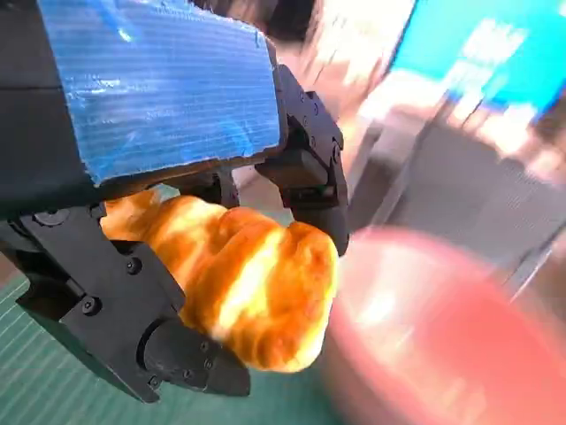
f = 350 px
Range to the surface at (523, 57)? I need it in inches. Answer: Relative to the camera, the surface at (523, 57) sits at a depth of 42.7 inches.
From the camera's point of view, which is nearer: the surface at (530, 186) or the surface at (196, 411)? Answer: Of the surface at (530, 186) and the surface at (196, 411), the lower depth value goes to the surface at (196, 411).
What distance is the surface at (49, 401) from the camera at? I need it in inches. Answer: Measured from the camera, the surface at (49, 401) is 8.7 inches away.
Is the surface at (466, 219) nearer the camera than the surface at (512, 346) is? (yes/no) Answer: no
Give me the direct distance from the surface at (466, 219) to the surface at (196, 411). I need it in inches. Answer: The distance separating the surface at (466, 219) and the surface at (196, 411) is roughly 38.1 inches.
